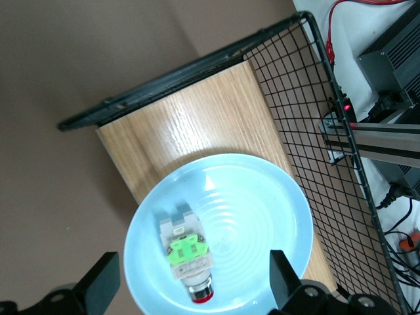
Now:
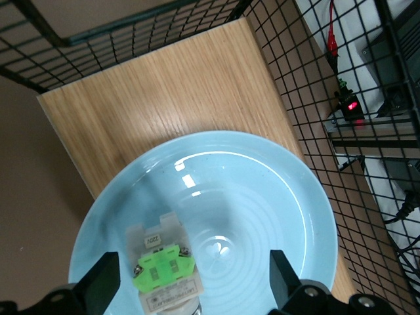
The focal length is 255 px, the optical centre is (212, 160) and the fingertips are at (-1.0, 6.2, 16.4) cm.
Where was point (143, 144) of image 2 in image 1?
[170, 160]
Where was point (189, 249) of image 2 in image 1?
[204, 236]
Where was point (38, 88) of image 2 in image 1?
[98, 123]
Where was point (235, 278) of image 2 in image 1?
[236, 256]
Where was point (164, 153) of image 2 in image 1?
[186, 169]
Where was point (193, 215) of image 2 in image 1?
[207, 211]
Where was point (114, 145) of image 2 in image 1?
[149, 161]
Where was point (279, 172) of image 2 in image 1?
[271, 180]
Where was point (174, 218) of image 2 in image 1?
[194, 216]
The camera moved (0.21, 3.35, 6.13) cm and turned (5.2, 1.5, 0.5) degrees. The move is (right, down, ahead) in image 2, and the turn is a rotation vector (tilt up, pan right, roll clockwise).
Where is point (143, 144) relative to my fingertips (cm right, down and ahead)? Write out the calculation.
In image 1: (170, 160)
Lens distortion: small
Corrected for the turn = (170, 160) rotated by (-5.2, -1.5, -0.5) degrees = (163, 184)
Parallax in y = 184 - 144 = 40 px
Pixels from centre = 184 - 160 = 24 px
Depth = (focal length * move down - pixels from centre * move ahead) / parallax = (255 * 3.35 - 24 * 6.13) / 40 = (854.25 - 147.12) / 40 = 707.13 / 40 = 17.7 cm
Right of the camera = (x - centre x) * depth / focal length = (143 - 212) * 17.7 / 255 = -4.8 cm
Down from the camera = (y - centre y) * depth / focal length = (144 - 160) * 17.7 / 255 = -1.1 cm
From the fingertips = (right, down, depth) - fingertips = (-4.8, -1.1, 17.7) - (-1.0, 6.2, 16.4) = (-3.8, -7.3, 1.3) cm
Between the fingers? no
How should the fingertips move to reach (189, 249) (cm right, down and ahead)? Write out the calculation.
In image 1: (204, 236)
Lens distortion: small, but the shift is too small to rely on once the turn is undone
Estimated depth ~ 16.0 cm
Right of the camera = (x - centre x) * depth / focal length = (189 - 212) * 16.0 / 255 = -1.4 cm
Down from the camera = (y - centre y) * depth / focal length = (249 - 160) * 16.0 / 255 = 5.6 cm
From the fingertips = (right, down, depth) - fingertips = (-1.4, 5.6, 16.0) - (-1.0, 6.2, 16.4) = (-0.4, -0.6, -0.4) cm
Between the fingers? yes
